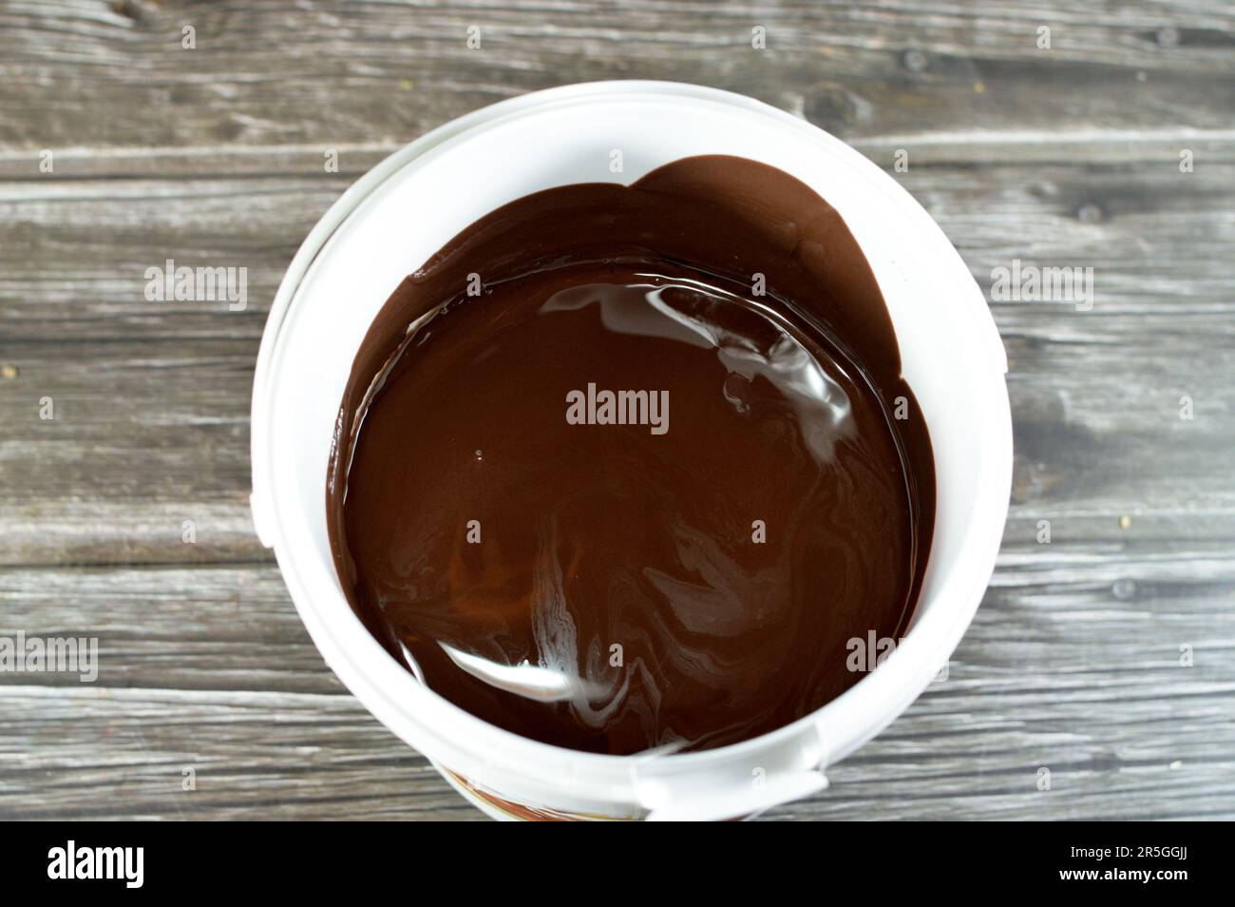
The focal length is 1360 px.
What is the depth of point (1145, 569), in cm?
41.3
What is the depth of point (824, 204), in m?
0.335
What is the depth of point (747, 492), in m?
0.352
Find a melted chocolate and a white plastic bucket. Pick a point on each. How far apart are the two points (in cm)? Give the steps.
Melted chocolate: at (637, 487), depth ≈ 35.3 cm
White plastic bucket: at (579, 156), depth ≈ 33.8 cm
Gap in the image plane ≈ 8.4 cm
Depth gap = 35.3 − 33.8 = 1.5 cm
Total distance = √(gap in the image plane² + depth gap²) = √(8.4² + 1.5²) = 8.5 cm
